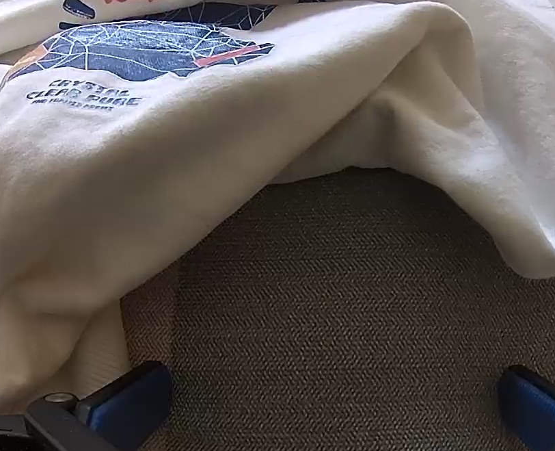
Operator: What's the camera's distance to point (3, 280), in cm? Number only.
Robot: 12.3
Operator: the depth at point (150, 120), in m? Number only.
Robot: 0.120
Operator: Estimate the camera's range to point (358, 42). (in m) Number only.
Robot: 0.135
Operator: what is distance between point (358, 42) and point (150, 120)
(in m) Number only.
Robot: 0.061
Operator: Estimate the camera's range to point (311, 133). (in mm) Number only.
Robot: 134
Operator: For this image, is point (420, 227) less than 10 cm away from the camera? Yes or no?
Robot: No.
